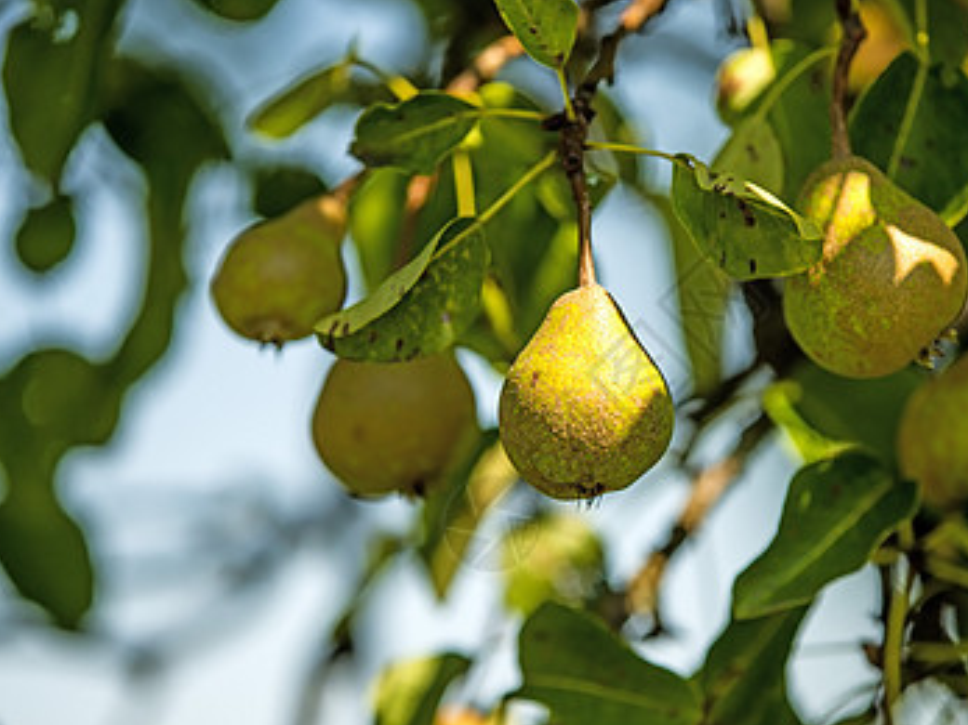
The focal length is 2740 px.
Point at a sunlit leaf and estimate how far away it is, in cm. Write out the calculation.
Location: (824, 531)
Opposite edges: (737, 617), (888, 472)
Apparent size = √((888 − 737)² + (617 − 472)²) = 209 px
True size ≈ 6.2 cm
Distance = focal length × true size ÷ apparent size = 2740 × 6.2 ÷ 209 = 81.3 cm
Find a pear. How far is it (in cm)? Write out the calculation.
Location: (874, 274)
Opposite edges: (871, 165), (871, 375)
Apparent size = 375 − 165 = 210 px
True size ≈ 5.4 cm
Distance = focal length × true size ÷ apparent size = 2740 × 5.4 ÷ 210 = 70.5 cm
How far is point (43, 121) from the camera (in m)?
0.897
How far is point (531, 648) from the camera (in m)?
0.887
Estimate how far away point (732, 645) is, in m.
0.882
